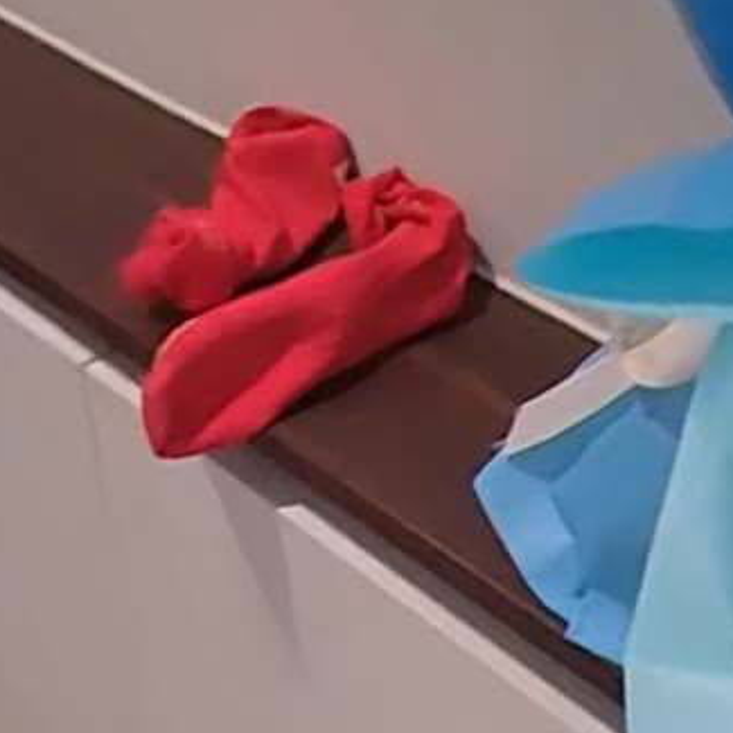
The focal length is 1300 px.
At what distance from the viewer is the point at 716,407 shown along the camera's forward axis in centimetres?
32.6

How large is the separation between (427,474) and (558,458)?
13.2 centimetres

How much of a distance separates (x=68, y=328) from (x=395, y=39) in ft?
0.71

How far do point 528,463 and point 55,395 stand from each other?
102.3cm

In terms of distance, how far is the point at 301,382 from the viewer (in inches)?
23.39

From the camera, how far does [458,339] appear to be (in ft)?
2.06

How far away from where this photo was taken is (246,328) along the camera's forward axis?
1.920ft

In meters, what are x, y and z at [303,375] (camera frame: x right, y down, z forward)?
(-0.029, 0.004, 0.594)

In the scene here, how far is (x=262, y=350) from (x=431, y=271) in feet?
0.31

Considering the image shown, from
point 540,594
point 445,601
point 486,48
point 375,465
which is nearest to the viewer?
point 540,594

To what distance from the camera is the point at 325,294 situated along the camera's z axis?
23.48 inches

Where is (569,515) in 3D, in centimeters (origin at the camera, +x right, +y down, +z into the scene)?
(7.9, 5.8, 50.2)

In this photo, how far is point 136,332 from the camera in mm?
650

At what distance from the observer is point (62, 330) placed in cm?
67.7

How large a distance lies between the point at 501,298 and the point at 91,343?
0.21m

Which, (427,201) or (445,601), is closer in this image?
(445,601)

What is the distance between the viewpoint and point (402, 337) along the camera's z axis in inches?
24.57

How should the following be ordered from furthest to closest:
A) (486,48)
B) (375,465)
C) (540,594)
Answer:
(486,48), (375,465), (540,594)

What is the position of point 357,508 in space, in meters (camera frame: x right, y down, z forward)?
(-0.004, 0.062, 0.566)

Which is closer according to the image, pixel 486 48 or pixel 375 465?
pixel 375 465

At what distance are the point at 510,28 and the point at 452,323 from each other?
0.17 m

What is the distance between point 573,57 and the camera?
0.74 metres
